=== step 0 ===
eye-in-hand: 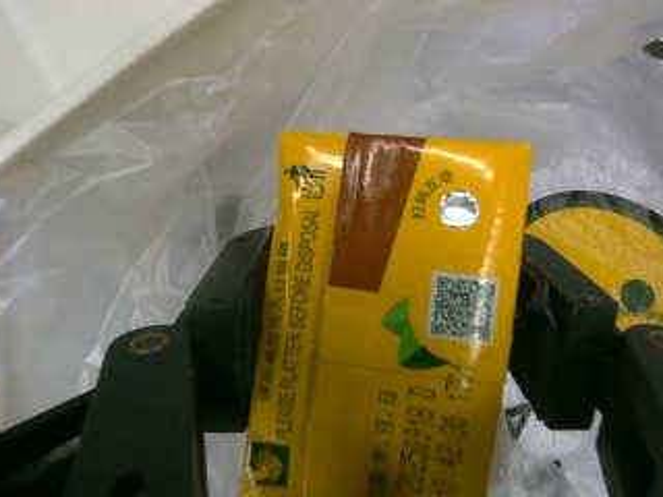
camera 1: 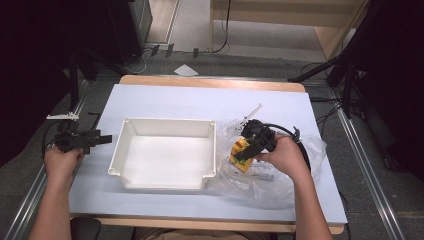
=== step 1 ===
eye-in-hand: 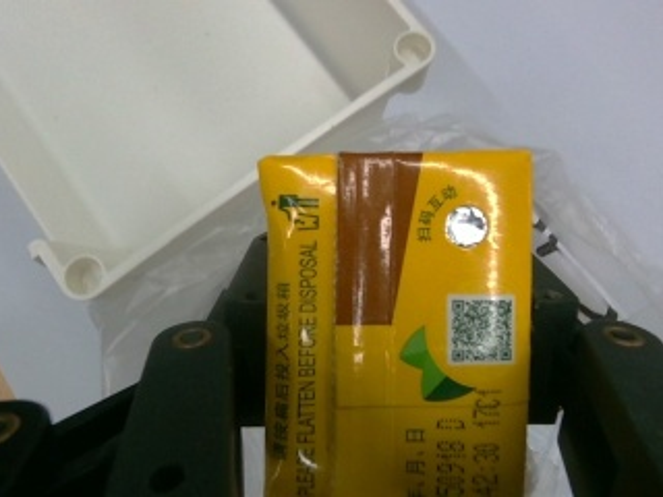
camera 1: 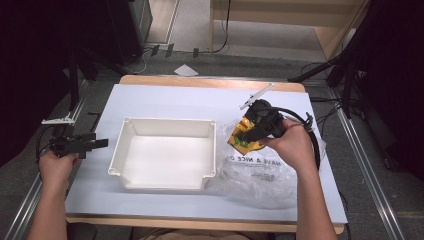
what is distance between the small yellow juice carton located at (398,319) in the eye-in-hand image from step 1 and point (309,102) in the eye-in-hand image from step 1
9.2 inches.

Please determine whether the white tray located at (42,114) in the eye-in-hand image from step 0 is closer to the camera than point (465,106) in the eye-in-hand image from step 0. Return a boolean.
True

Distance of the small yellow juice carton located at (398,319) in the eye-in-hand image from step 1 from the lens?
2.8 inches.

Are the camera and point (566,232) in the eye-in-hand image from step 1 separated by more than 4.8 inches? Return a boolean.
True

